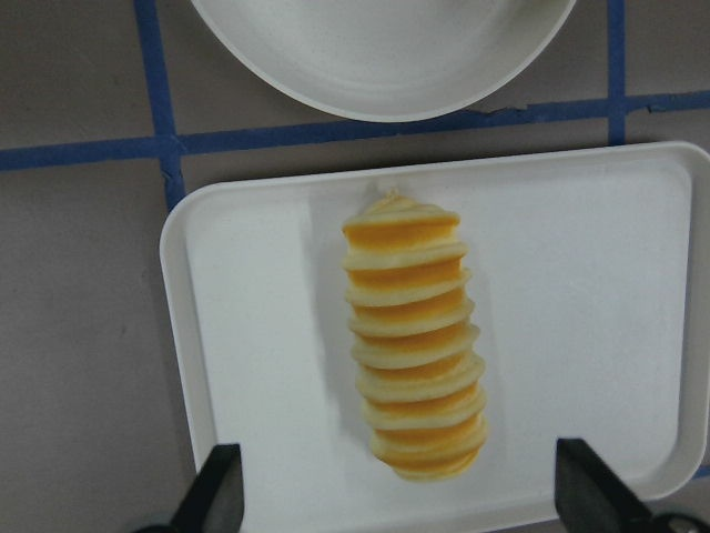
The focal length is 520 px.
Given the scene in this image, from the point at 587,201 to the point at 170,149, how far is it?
0.224 metres

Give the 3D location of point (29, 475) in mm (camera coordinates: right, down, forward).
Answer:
(-181, 116, 283)

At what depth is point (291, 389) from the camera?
0.288 meters

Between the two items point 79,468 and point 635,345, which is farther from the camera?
point 635,345

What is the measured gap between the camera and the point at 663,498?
1.105 ft

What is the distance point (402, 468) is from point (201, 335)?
127mm

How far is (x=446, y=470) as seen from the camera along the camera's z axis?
0.882ft

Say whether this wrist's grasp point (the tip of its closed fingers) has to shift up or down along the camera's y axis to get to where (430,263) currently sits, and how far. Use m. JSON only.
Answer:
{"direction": "up", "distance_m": 0.059}

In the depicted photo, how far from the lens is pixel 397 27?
251 millimetres

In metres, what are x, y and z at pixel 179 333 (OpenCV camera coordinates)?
(-0.091, 0.034, 0.263)

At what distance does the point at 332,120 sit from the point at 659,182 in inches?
7.32

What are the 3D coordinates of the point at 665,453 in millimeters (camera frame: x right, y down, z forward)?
(196, 119, 327)

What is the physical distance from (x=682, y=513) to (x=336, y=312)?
27.3cm

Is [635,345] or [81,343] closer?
[81,343]

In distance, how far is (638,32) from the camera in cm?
27.1

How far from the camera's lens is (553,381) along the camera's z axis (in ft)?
1.008

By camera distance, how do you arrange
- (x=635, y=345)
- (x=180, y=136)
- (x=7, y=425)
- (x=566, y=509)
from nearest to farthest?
(x=566, y=509) < (x=180, y=136) < (x=7, y=425) < (x=635, y=345)

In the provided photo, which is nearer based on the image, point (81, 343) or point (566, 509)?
point (566, 509)

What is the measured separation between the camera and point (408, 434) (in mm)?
263

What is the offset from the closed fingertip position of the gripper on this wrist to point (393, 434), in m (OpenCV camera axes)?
(0.007, 0.029, 0.105)

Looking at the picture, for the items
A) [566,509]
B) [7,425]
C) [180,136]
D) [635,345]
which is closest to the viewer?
[566,509]

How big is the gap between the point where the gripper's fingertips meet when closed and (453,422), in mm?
104

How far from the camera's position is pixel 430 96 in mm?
249

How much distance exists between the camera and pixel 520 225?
285 millimetres

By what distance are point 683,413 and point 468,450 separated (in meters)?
0.158

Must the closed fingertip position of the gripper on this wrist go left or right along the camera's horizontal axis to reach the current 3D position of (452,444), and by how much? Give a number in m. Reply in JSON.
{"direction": "right", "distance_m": 0.036}

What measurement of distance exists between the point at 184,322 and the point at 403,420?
4.83 inches
